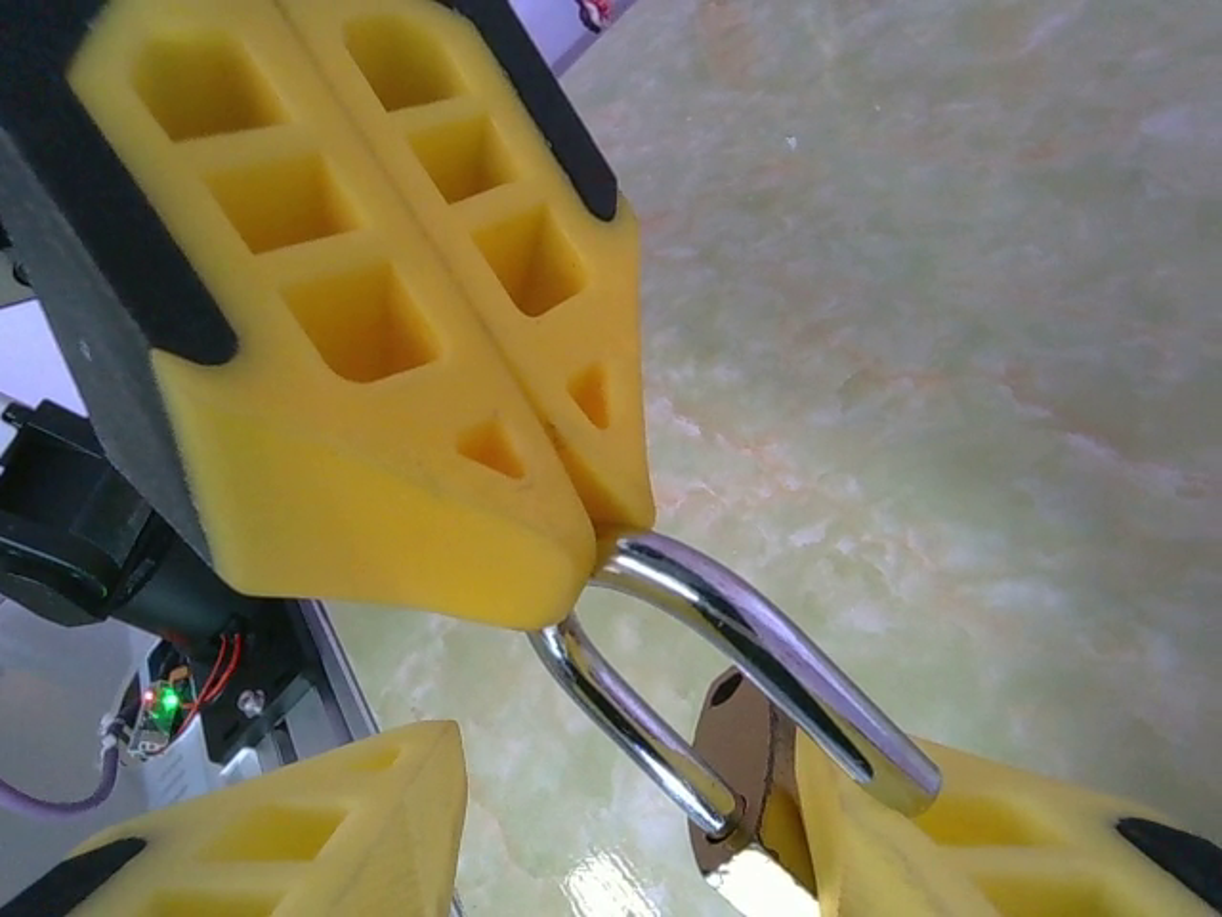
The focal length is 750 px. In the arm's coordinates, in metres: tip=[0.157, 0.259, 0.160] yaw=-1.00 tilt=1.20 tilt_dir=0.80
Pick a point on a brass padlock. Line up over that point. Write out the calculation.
Brass padlock: at (741, 761)
Spot straight below the gripper: (630, 751)
Offset right in the image ≈ 0.009 m
Offset up in the image ≈ 0.001 m
Image right, in the arm's axes = (cos(yaw), sin(yaw)) = (cos(-1.00), sin(-1.00)) = (0.540, -0.841)
Image up, in the arm's axes = (-sin(yaw), cos(yaw)) = (0.841, 0.540)
Move = offset right × image right + offset up × image up = 0.009 × (0.540, -0.841) + 0.001 × (0.841, 0.540) = (0.006, -0.007) m
Goal = tip + move = (0.157, 0.259) + (0.006, -0.007) = (0.163, 0.252) m
Length of the move = √(0.006² + (-0.007)²) = 0.009 m
Lined up before moving (within 0.02 m)? 0.009 < 0.02, so yes
